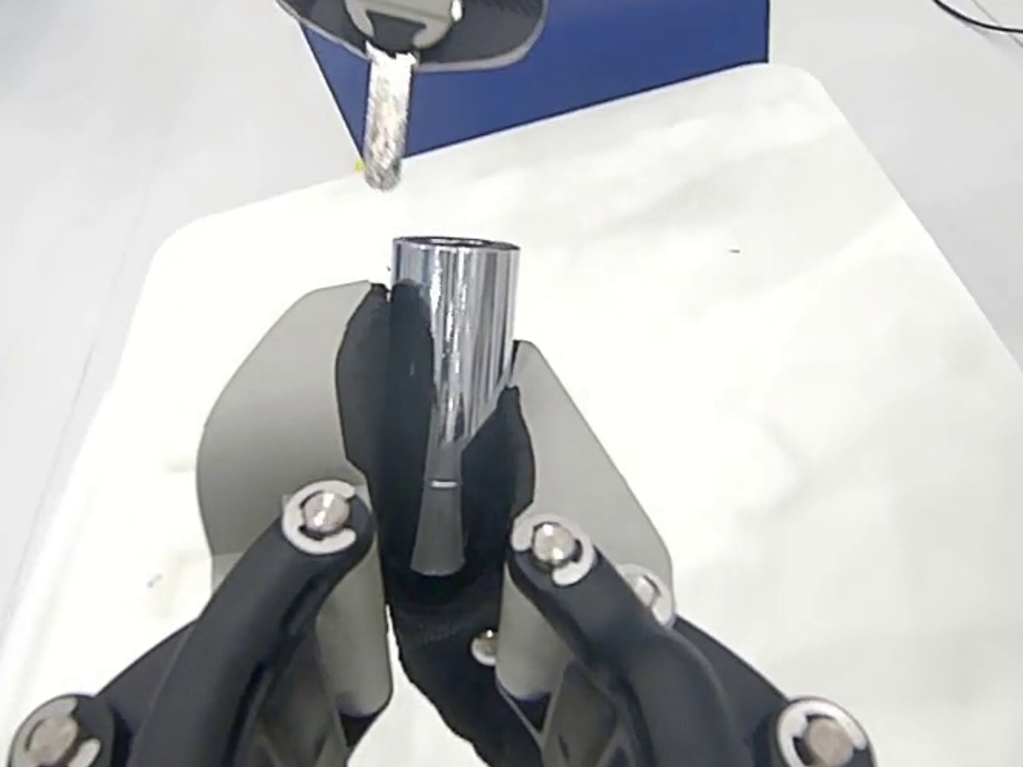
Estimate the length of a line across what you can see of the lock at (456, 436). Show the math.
Physical span: about 5.0 cm
Opposite edges: (456, 237), (456, 570)
Apparent span = 570 - 237 = 333 px
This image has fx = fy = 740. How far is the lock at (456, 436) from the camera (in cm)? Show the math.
Distance from the camera = focal length * physical span / apparent span = 740 * 5.0 / 333 = 11.1 cm
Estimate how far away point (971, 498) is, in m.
0.354
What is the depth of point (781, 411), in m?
0.414
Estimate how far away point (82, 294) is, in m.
1.785
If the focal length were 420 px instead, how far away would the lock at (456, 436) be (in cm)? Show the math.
Distance from the camera = focal length * physical span / apparent span = 420 * 5.0 / 333 = 6.3 cm
